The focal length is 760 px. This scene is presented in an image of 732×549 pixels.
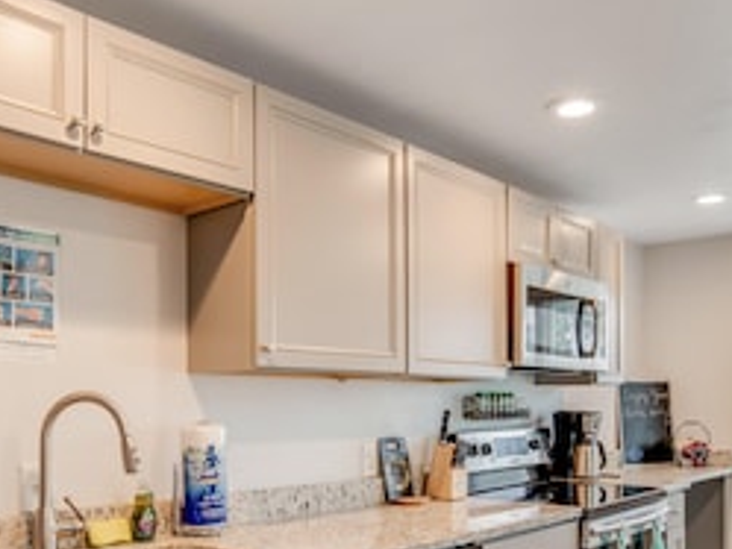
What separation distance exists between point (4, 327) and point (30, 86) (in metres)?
0.60

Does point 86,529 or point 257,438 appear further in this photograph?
point 257,438

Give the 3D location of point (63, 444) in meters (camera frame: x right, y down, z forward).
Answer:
(-0.80, 0.47, 2.03)

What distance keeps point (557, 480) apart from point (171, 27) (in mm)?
2622

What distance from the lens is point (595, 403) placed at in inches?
162

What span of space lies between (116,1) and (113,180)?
432mm

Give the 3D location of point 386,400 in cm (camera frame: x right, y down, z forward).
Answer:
(9, 52, 297)

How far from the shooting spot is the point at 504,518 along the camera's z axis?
242 centimetres

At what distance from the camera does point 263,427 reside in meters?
2.50

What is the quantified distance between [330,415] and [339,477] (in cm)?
23

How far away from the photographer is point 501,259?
121 inches

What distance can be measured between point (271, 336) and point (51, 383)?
23.3 inches

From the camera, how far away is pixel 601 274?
369cm

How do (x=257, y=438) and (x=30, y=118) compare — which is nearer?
(x=30, y=118)

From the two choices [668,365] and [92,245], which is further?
[668,365]

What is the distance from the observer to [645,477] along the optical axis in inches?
145

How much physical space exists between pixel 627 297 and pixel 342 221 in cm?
281

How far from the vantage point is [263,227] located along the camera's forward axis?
2.22 metres

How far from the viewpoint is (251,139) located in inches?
86.7

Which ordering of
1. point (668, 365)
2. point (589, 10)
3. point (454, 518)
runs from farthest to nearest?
point (668, 365)
point (454, 518)
point (589, 10)

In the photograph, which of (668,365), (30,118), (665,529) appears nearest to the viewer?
(30,118)

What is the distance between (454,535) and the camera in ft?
6.83

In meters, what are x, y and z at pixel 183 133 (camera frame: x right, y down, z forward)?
(-0.45, -0.33, 2.04)
